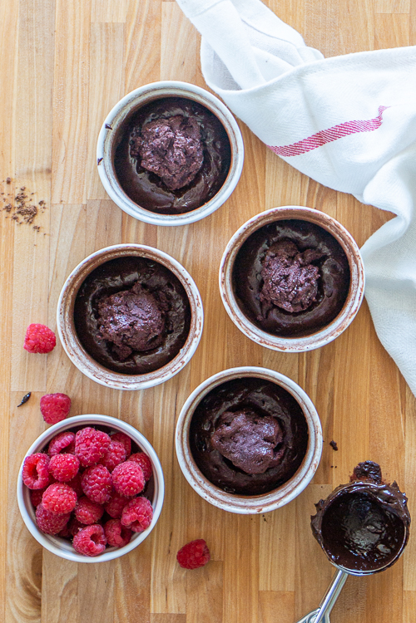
The real width of the bowl of raspberries at x=91, y=488 is roughly nine centimetres.
Side to side, the width of the rim of ramekin at x=241, y=500 is about nine centimetres.
The bowl of raspberries at x=91, y=488 has a depth from the camera of forty-four centimetres.
The rim of ramekin at x=241, y=500 and the glossy chocolate at x=259, y=449 sit about four centimetres from each other.
The estimated width of the ceramic ramekin at x=62, y=543 is nine centimetres.
The physical width of the raspberry at x=96, y=483 comes out to two centimetres.
